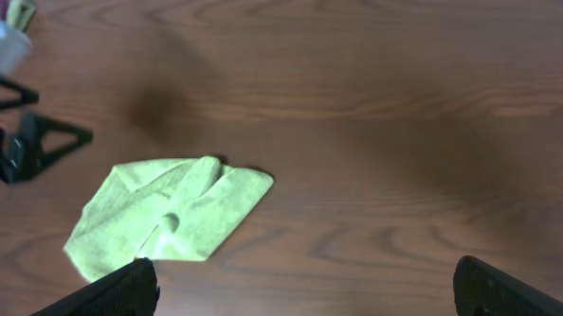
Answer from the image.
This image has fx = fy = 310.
**Question:** Which way is the cloth near (167, 207) from the fingertips, left or right, and how far? Round it. Tell me briefly.
**Answer:** 19 centimetres to the left or so.

**Question:** i need the depth for the cloth near (167, 207)
Round it. Tell me briefly.
**Answer:** The cloth near (167, 207) sits about 44 centimetres away.

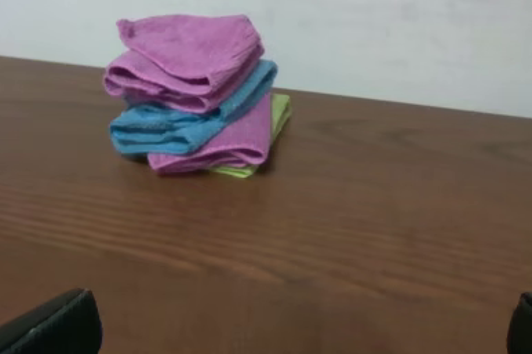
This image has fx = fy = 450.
**Question:** Which way is the purple soft cloth near (237, 148) from the fingertips, left or right, and how far? Round it. Tell me briefly.
**Answer:** 6 centimetres to the left or so.

**Question:** i need the depth for the purple soft cloth near (237, 148)
Round it. Tell me briefly.
**Answer:** The purple soft cloth near (237, 148) sits about 41 centimetres away.

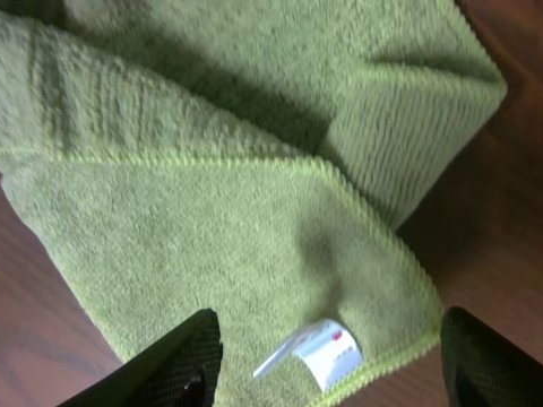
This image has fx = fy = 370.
**Question:** Which way is the cloth near (220, 136) from the fingertips, left or right, and how far? Round it. Tell me briefly.
**Answer:** 3 centimetres to the left or so.

**Question:** i need the depth for the white tag
Round it. Tell me briefly.
**Answer:** The white tag sits about 13 centimetres away.

